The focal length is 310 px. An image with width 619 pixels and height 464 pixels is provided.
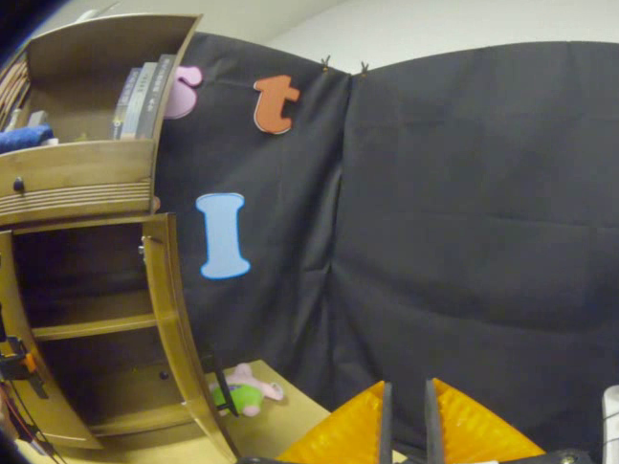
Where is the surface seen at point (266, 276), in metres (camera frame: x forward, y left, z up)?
(1.065, 0.157, -0.176)

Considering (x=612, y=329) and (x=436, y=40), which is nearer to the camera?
(x=612, y=329)

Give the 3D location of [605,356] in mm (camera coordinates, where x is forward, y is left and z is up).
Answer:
(401, -679, -338)

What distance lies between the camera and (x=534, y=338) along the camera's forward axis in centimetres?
56.3

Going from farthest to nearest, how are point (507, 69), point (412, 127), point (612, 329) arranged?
point (412, 127), point (507, 69), point (612, 329)

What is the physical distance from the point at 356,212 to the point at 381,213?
0.121 meters

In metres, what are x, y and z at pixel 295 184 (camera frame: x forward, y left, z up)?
(1.132, 0.059, 0.202)

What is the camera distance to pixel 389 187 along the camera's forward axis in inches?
39.23

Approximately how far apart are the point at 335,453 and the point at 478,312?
2.555ft

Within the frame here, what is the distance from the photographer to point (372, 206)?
1.052 m

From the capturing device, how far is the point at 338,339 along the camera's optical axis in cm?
118.9

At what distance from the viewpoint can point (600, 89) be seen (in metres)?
0.440

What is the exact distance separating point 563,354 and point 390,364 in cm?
58.7

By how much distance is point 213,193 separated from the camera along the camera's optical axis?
37.92 inches

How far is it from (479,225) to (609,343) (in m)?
0.512

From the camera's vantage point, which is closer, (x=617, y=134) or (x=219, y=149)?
(x=617, y=134)

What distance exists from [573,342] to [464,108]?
33.12 inches

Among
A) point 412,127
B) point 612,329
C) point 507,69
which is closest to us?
point 612,329

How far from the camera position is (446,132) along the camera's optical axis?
2.746ft

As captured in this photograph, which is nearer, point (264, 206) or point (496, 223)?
point (496, 223)

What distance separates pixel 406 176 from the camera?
0.945 metres

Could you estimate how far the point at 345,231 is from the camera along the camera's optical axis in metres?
1.150

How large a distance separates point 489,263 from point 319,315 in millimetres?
726
